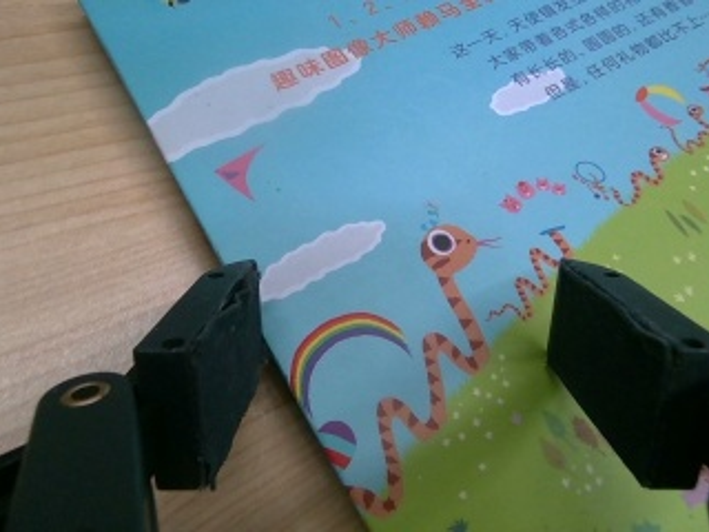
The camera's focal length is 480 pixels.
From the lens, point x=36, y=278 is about 10.6 cm away.
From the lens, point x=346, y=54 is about 11.8 cm away.
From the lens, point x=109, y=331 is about 10.5 cm away.
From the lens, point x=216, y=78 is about 11.3 cm away.
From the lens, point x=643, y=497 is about 8.4 cm away.
